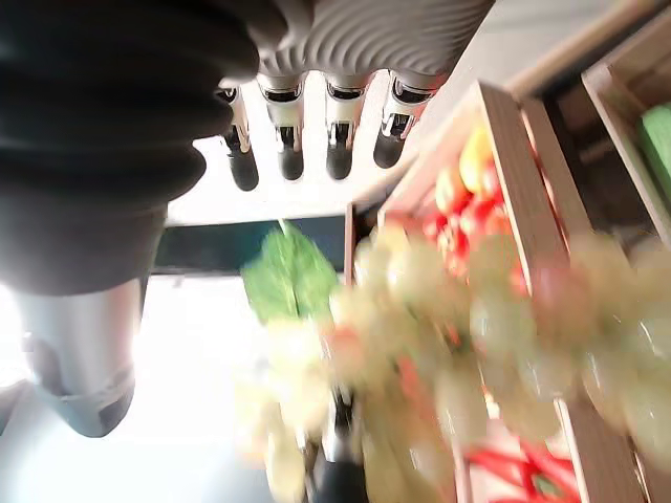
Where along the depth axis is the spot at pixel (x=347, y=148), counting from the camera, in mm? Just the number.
172
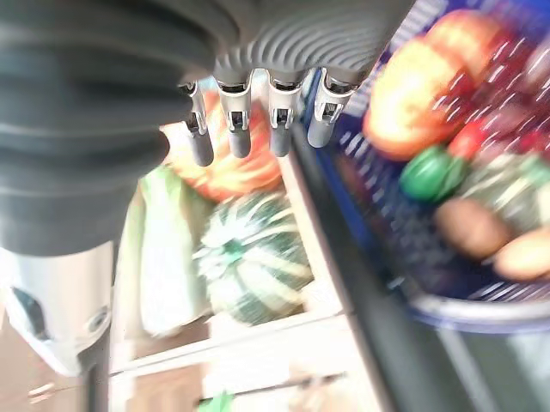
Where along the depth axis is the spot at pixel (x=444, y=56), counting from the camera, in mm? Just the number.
369
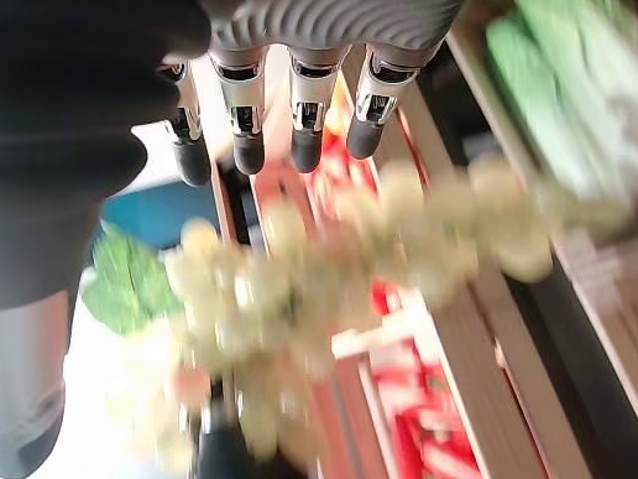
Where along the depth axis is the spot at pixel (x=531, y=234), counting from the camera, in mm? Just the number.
156
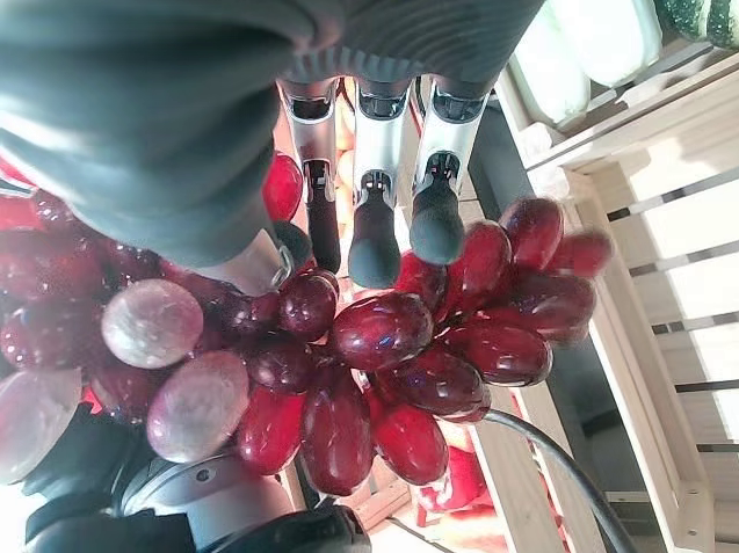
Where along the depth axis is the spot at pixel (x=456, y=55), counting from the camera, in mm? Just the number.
85
